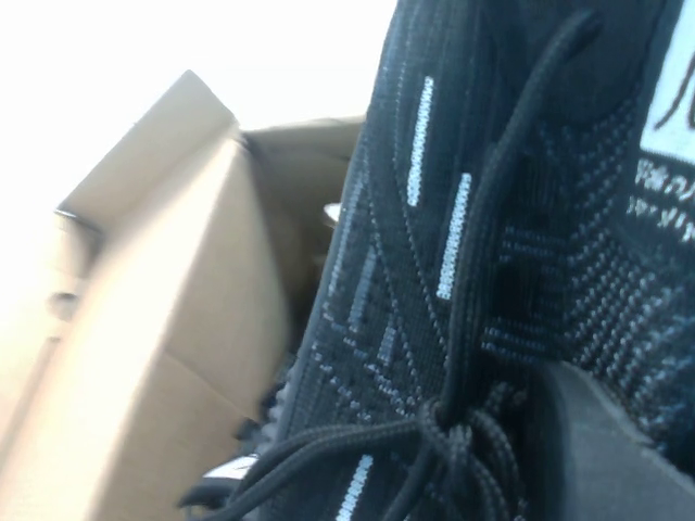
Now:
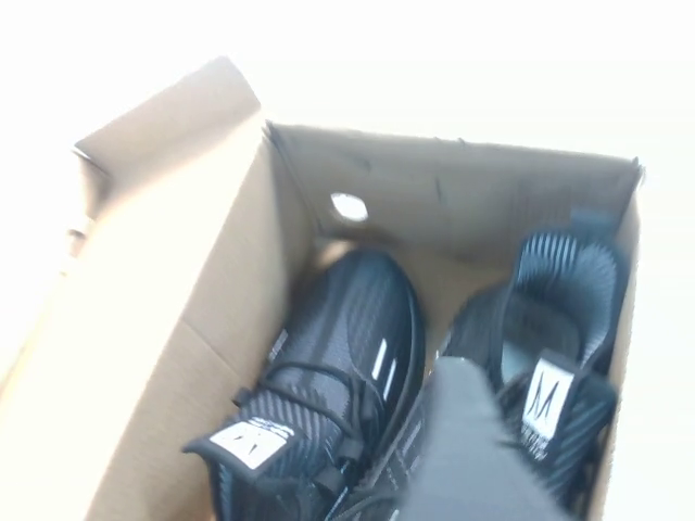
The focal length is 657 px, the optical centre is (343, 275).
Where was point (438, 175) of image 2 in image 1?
hidden
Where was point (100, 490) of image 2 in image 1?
out of view
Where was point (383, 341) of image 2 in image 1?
hidden
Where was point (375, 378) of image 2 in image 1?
hidden
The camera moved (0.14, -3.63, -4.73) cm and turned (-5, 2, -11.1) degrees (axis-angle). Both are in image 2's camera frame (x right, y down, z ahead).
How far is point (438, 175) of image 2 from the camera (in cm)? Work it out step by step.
Same point in image 1: hidden, so can't triangulate
Estimated depth ≈ 37.5 cm
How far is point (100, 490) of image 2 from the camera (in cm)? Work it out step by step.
Same point in image 1: out of view, so can't triangulate
Estimated depth ≈ 32.0 cm
